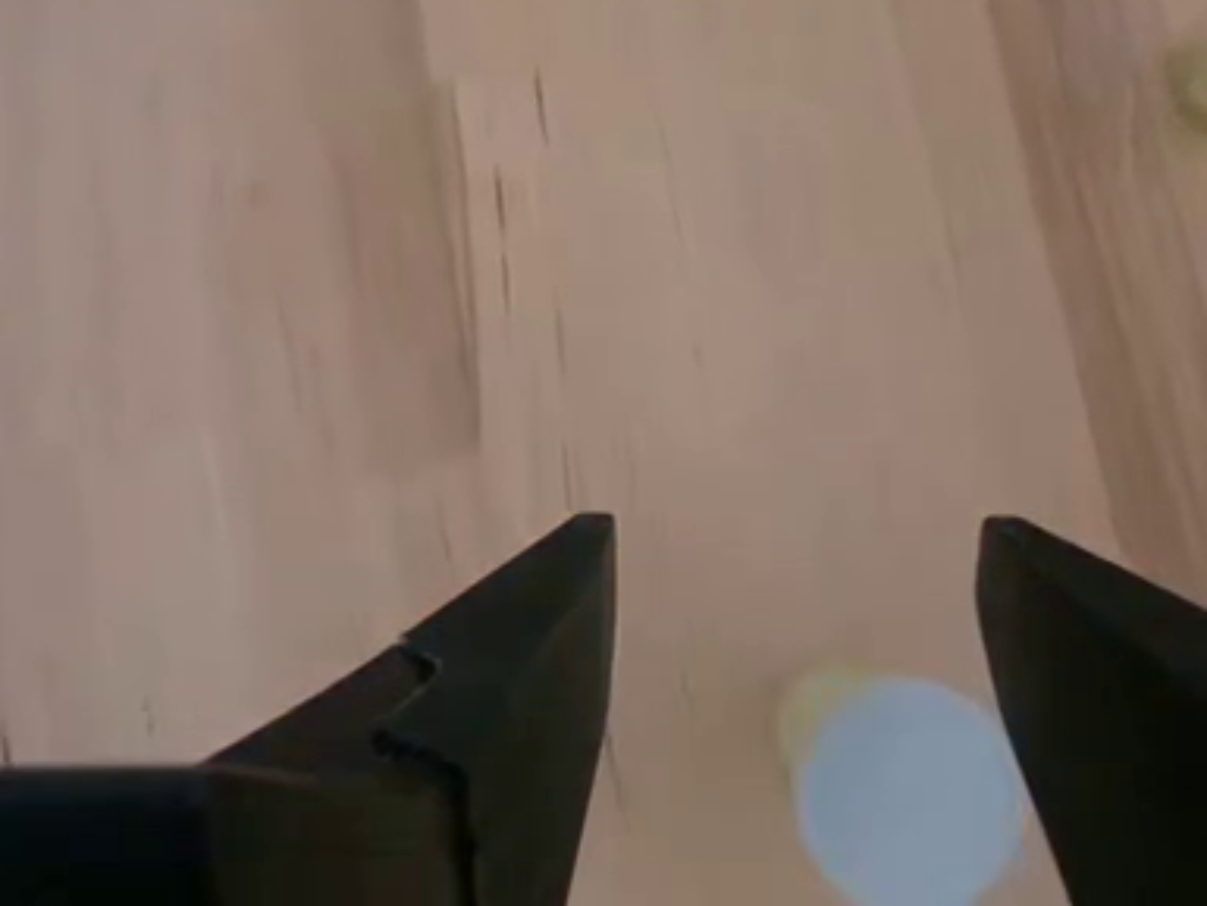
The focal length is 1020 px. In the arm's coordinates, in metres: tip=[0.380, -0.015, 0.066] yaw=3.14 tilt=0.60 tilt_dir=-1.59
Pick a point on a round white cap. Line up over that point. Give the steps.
Round white cap: at (904, 782)
Spot straight below the gripper: (767, 579)
Offset right in the picture ≈ 0.012 m
Offset up in the picture ≈ -0.026 m
Picture right, in the arm's axes = (cos(yaw), sin(yaw)) = (cos(3.14), sin(3.14)) = (-1.000, 0.002)
Picture up, in the arm's axes = (-sin(yaw), cos(yaw)) = (-0.002, -1.000)
Move = offset right × picture right + offset up × picture up = 0.012 × (-1.000, 0.002) + (-0.026) × (-0.002, -1.000) = (-0.012, 0.026) m
Goal = tip + move = (0.380, -0.015) + (-0.012, 0.026) = (0.368, 0.011) m
Length of the move = √((-0.012)² + 0.026²) = 0.029 m
Lined up to begin with (within 0.02 m)? 0.029 ≥ 0.02, so no
